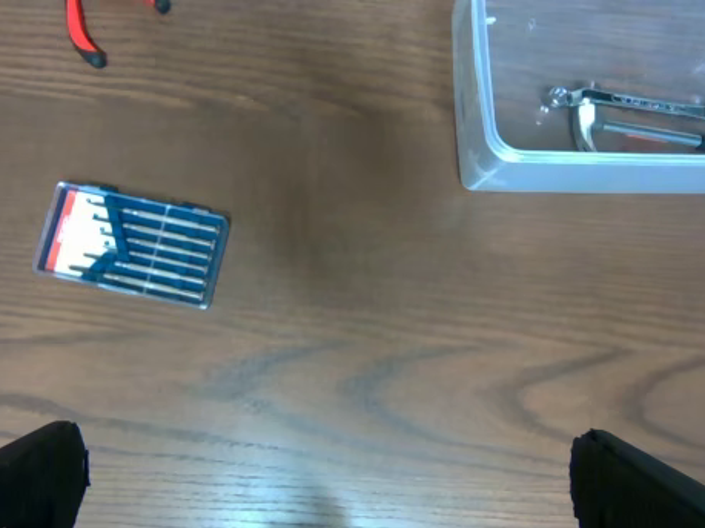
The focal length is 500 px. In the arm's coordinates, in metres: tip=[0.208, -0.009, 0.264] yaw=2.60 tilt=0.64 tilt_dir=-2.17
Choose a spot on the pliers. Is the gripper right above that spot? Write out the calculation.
Pliers: pixel (86, 46)
Going straight down, the gripper lands at: (312, 389)
Offset right in the picture ≈ -0.184 m
Offset up in the picture ≈ 0.265 m
Picture right, in the arm's axes = (cos(yaw), sin(yaw)) = (cos(2.60), sin(2.60)) = (-0.857, 0.516)
Picture up, in the arm's axes = (-sin(yaw), cos(yaw)) = (-0.516, -0.857)
Move = offset right · picture right + offset up · picture up = -0.184 · (-0.857, 0.516) + 0.265 · (-0.516, -0.857) = (0.021, -0.322) m
Goal = tip + move = (0.208, -0.009) + (0.021, -0.322) = (0.229, -0.331) m
Length of the move = √(0.021² + (-0.322)²) = 0.323 m
Lined up (within 0.02 m)? 0.323 ≥ 0.02, so no
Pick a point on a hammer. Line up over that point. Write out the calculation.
Hammer: pixel (589, 123)
Going straight down, the gripper lands at: (312, 389)
Offset right in the picture ≈ 0.217 m
Offset up in the picture ≈ 0.208 m
Picture right, in the arm's axes = (cos(yaw), sin(yaw)) = (cos(2.60), sin(2.60)) = (-0.857, 0.516)
Picture up, in the arm's axes = (-sin(yaw), cos(yaw)) = (-0.516, -0.857)
Move = offset right · picture right + offset up · picture up = 0.217 · (-0.857, 0.516) + 0.208 · (-0.516, -0.857) = (-0.293, -0.066) m
Goal = tip + move = (0.208, -0.009) + (-0.293, -0.066) = (-0.085, -0.075) m
Length of the move = √((-0.293)² + (-0.066)²) = 0.300 m
Lined up already (within 0.02 m)? 0.300 ≥ 0.02, so no
